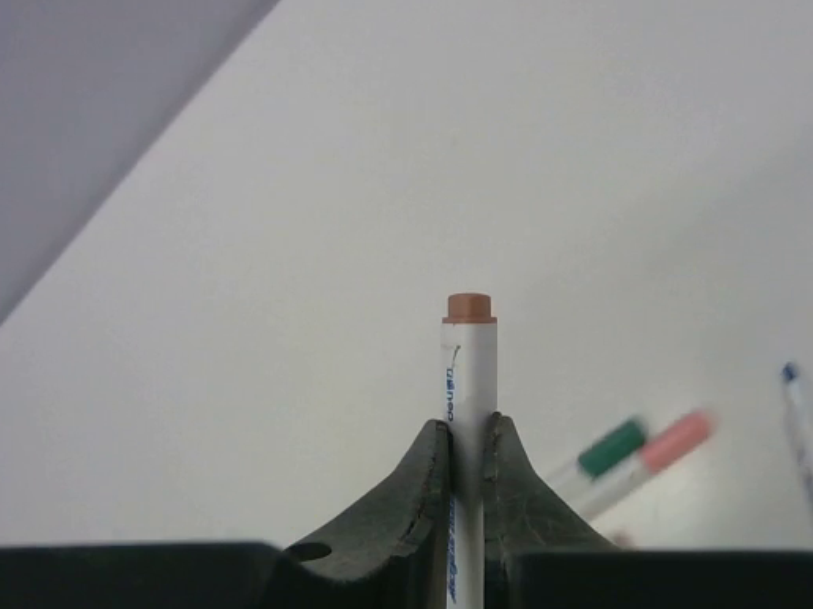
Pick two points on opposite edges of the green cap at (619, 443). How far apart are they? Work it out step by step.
True span ≈ 3.4 cm
Edges: (581, 472), (643, 426)
Span in the image = sqrt((643 - 581)^2 + (472 - 426)^2) = 77 px
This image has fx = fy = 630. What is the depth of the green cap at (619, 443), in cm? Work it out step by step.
Distance = focal length * true span / span in the image = 630 * 3.4 / 77 = 27.8 cm
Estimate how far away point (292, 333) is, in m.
0.389
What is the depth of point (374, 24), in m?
0.381
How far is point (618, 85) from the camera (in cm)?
29.2
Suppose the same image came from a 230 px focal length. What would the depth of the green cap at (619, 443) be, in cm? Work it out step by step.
Distance = focal length * true span / span in the image = 230 * 3.4 / 77 = 10.2 cm
